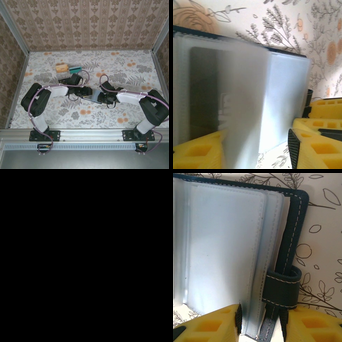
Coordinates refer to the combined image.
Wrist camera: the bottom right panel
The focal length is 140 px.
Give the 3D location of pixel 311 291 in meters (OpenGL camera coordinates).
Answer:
(0.033, -0.020, -0.082)

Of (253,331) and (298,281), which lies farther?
(253,331)

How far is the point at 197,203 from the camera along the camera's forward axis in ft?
0.286

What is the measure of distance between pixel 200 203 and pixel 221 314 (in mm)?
68

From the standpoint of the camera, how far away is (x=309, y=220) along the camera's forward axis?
0.074m

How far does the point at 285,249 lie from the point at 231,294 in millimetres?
47

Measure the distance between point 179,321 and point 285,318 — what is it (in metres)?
0.114

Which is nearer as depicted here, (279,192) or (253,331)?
(279,192)

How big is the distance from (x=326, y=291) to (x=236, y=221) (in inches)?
2.61

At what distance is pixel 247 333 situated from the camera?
0.325 feet

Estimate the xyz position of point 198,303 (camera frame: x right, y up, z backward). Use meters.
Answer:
(-0.047, -0.037, -0.110)

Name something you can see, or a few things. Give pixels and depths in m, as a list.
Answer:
- card holder [294,225]: 0.073 m
- frosted pockets [223,243]: 0.085 m

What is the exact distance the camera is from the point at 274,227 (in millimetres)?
72

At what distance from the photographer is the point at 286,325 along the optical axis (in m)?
0.080

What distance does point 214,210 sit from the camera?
0.272 feet

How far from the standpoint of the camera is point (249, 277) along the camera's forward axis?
8.2 cm

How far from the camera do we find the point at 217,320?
0.070 metres
